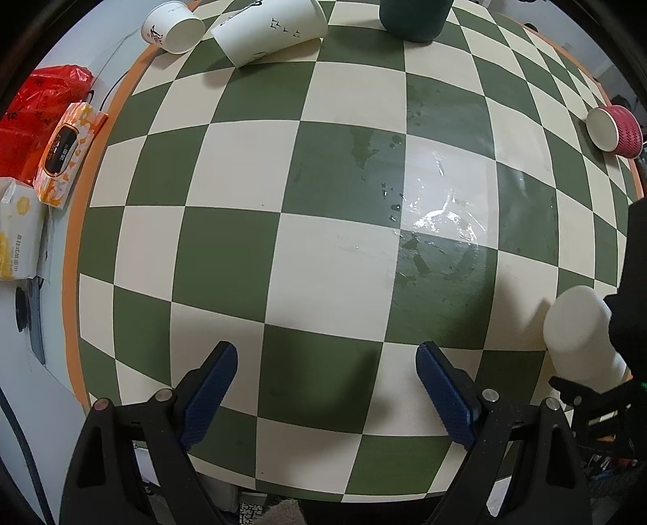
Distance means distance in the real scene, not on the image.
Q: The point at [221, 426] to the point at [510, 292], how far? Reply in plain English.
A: Measured point to point, the point at [221, 426] and the point at [510, 292] are 0.255 m apart.
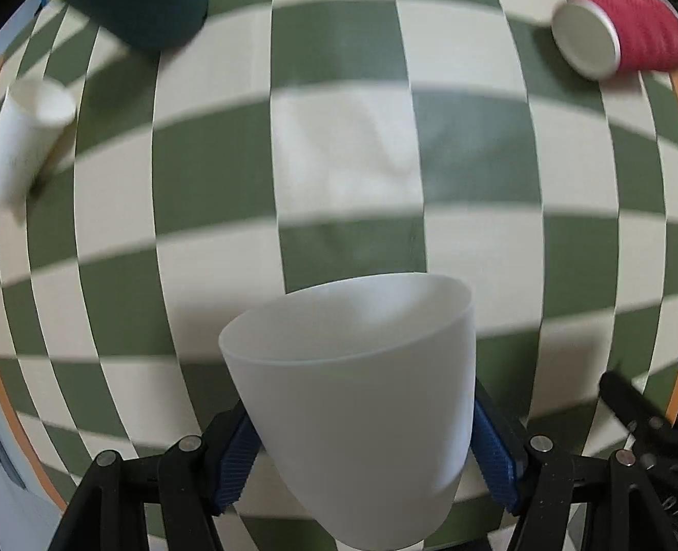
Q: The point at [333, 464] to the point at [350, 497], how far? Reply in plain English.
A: Measured point to point, the point at [333, 464] and the point at [350, 497] are 0.016 m apart.
